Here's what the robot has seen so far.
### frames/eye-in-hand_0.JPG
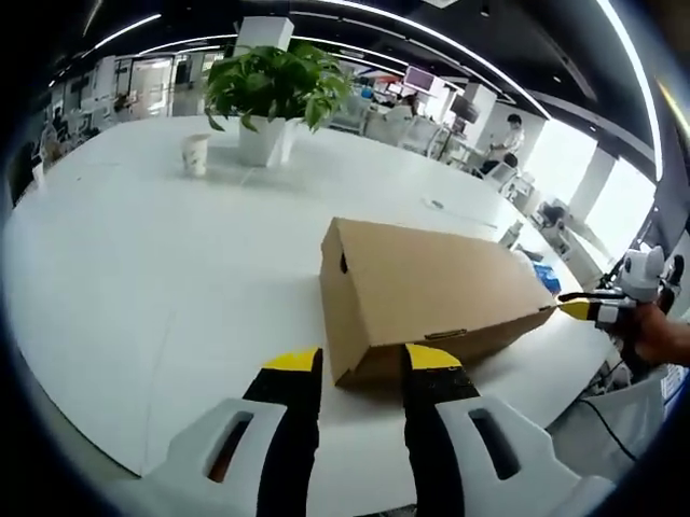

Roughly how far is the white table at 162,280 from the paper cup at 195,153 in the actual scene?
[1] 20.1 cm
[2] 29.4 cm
[2] 29.4 cm

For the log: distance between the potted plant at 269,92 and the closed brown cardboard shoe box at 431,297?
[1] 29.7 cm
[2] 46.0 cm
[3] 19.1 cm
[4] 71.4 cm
[2] 46.0 cm

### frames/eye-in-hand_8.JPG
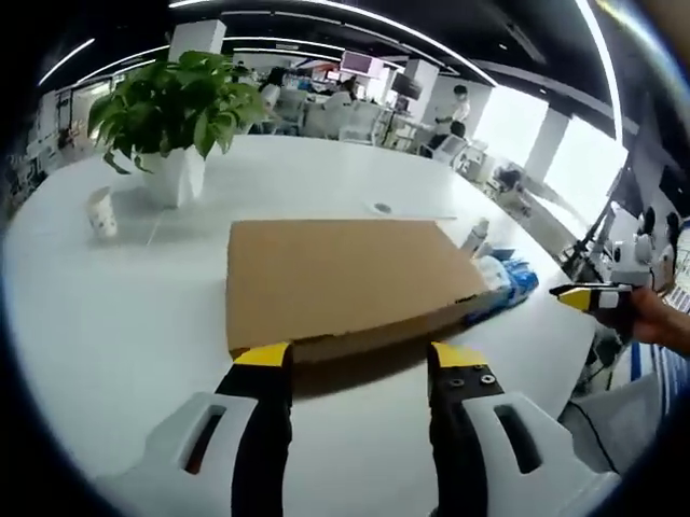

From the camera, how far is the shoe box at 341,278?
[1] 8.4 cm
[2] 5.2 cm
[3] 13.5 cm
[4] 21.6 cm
[4] 21.6 cm

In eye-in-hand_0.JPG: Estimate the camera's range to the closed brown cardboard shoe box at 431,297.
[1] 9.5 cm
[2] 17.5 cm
[2] 17.5 cm

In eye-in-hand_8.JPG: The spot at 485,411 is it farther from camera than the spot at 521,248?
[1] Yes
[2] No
[2] No

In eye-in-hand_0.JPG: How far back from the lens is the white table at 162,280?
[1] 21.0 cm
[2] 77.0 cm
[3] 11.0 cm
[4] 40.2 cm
[1] 21.0 cm

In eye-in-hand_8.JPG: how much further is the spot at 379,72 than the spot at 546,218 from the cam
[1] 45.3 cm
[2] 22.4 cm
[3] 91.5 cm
[3] 91.5 cm

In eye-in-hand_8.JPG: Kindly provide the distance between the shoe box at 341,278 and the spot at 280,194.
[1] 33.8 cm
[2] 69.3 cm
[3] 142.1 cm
[1] 33.8 cm

